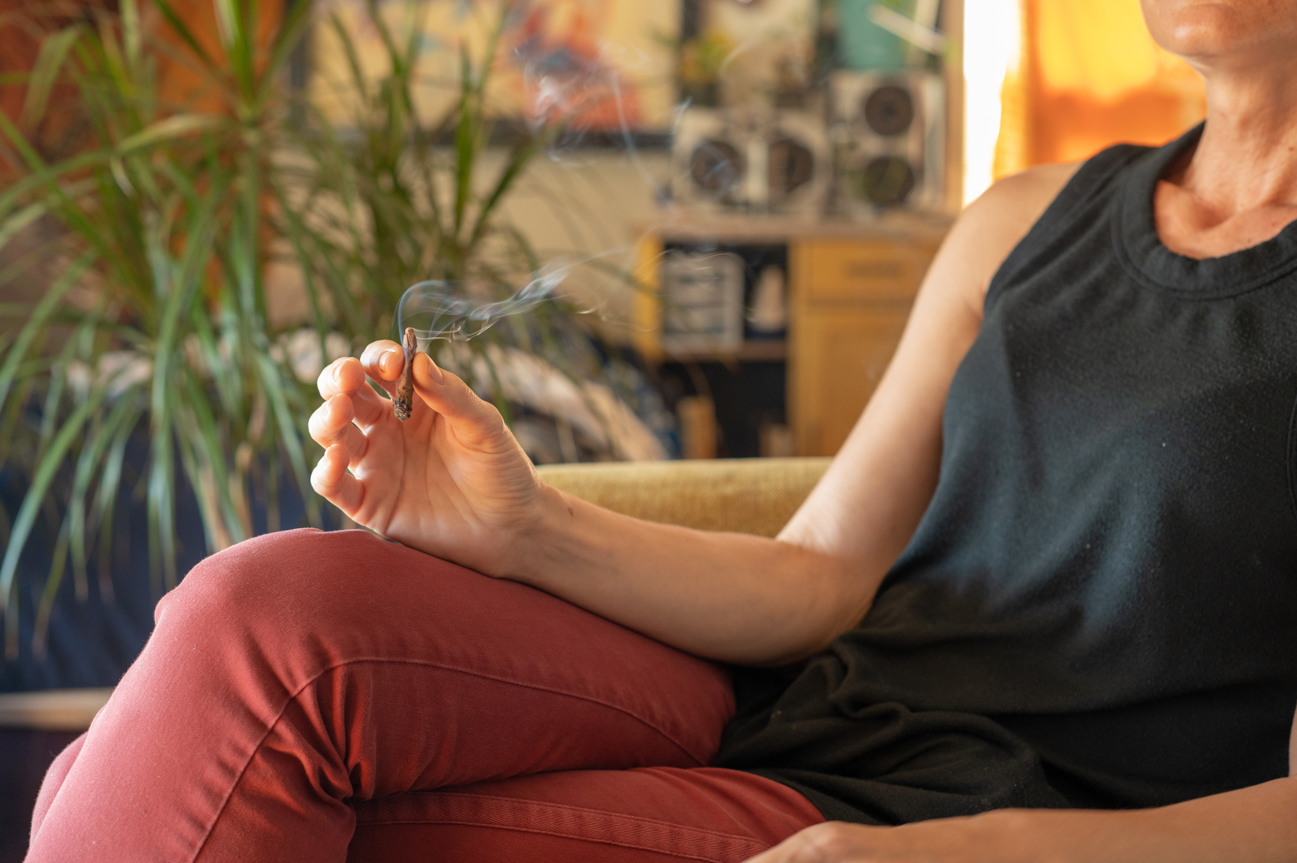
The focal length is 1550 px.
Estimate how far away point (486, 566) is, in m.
1.142
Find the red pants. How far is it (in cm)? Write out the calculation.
Position in the image: (397, 719)
Endpoints: (105, 713), (819, 816)
Apparent size = sqrt((819 - 105)^2 + (816 - 713)^2) = 721 px
Physical size: about 48.0 cm
Depth = focal length * physical size / apparent size = 1550 * 48.0 / 721 = 103.2 cm
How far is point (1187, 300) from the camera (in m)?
1.204
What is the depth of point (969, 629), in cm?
122.3
